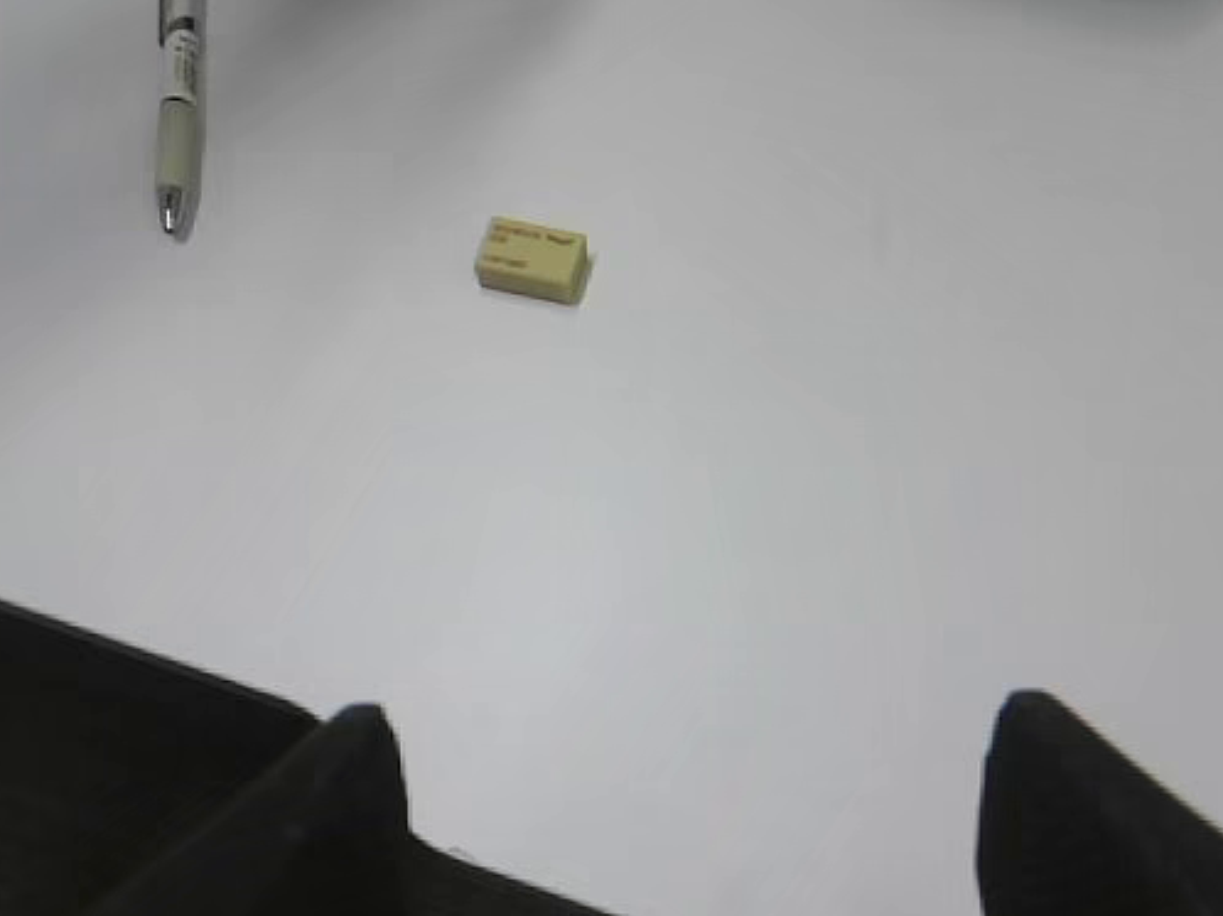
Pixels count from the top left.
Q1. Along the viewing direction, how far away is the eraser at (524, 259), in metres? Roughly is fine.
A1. 0.38 metres

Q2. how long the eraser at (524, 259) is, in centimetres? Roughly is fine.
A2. 3 centimetres

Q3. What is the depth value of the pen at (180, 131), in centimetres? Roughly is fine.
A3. 41 centimetres

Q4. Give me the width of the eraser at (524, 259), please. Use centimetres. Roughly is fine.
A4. 2 centimetres

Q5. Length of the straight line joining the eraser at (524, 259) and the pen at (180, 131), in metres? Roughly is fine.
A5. 0.13 metres

